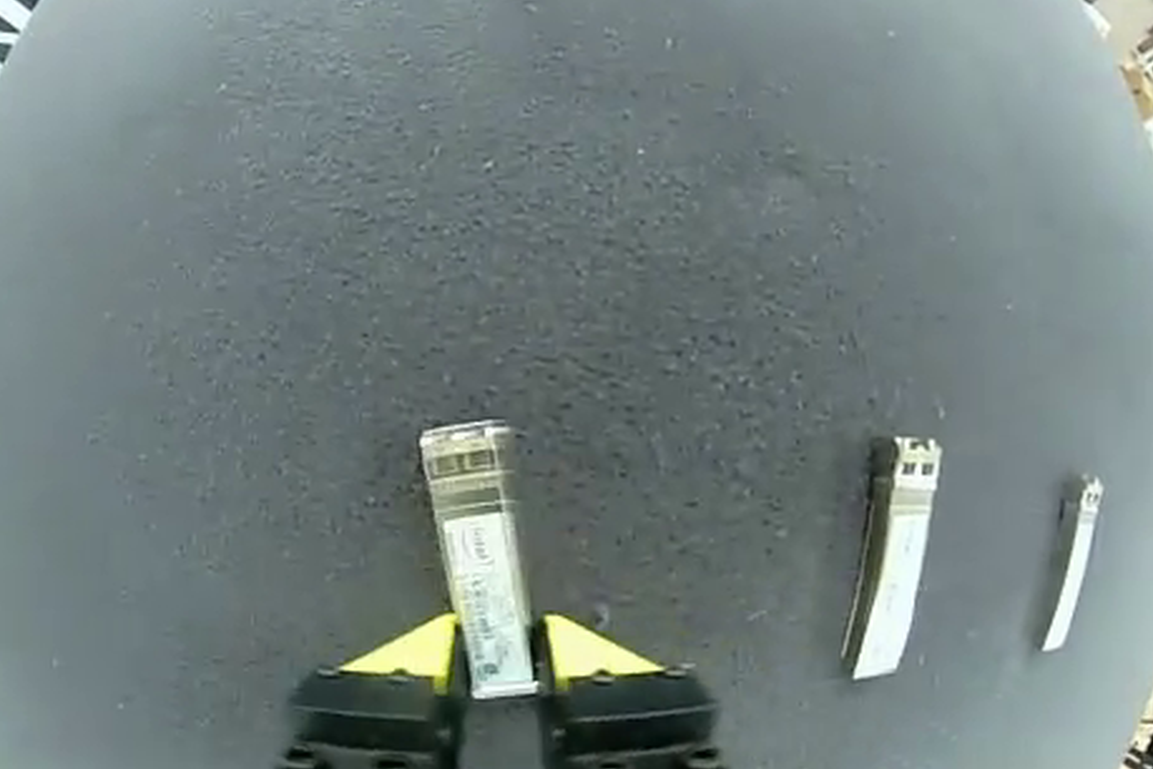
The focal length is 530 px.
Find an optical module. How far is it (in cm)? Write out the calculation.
Location: (478, 523)
Endpoints: (445, 564), (520, 556)
Size in pixels = sqrt((520 - 445)^2 + (564 - 556)^2) = 75 px
Real size ≈ 1.5 cm
Depth = focal length * real size / size in pixels = 530 * 1.5 / 75 = 10.6 cm
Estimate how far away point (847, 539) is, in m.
0.098
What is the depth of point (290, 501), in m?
0.107
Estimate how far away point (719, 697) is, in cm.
9.8
